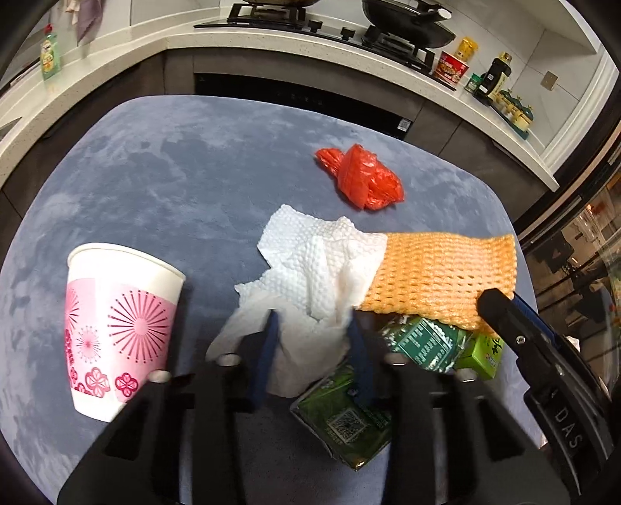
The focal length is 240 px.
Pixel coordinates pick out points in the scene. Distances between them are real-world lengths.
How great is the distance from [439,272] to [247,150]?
0.662 feet

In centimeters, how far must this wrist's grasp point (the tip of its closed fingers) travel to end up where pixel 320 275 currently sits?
2.3

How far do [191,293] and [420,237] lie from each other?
151 mm

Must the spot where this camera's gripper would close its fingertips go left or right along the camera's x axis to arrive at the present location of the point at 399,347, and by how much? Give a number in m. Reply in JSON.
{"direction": "right", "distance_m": 0.043}

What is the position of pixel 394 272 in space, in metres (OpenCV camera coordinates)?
(0.047, 0.011, 0.128)

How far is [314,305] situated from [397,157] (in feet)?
0.79

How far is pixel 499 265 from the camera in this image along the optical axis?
109mm

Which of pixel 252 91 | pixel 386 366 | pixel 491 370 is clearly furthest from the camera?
pixel 252 91

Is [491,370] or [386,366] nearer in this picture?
[386,366]

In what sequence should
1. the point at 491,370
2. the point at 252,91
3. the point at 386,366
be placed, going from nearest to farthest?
the point at 386,366 < the point at 491,370 < the point at 252,91

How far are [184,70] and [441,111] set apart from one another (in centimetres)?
66.7

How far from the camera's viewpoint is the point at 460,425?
45mm

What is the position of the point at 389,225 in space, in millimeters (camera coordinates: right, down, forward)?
(72, -24, 211)

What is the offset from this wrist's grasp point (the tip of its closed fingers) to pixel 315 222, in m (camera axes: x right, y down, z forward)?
(0.004, -0.058, 0.053)

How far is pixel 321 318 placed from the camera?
12.6 cm

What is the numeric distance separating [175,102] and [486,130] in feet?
2.29

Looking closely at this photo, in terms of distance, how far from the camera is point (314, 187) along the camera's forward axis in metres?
0.21

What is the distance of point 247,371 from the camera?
73 mm

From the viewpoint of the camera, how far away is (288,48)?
0.38 metres

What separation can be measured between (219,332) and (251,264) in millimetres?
51

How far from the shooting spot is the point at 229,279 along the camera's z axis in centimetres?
15.1

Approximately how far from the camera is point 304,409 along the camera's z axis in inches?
3.29

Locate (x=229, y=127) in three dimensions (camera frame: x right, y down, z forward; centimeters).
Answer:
(-9.2, -14.0, 23.1)

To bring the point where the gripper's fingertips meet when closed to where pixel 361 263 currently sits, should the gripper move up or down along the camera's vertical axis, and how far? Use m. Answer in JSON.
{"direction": "up", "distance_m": 0.029}

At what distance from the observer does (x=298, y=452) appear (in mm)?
105

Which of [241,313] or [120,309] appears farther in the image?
[241,313]

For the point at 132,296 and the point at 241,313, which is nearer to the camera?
the point at 132,296
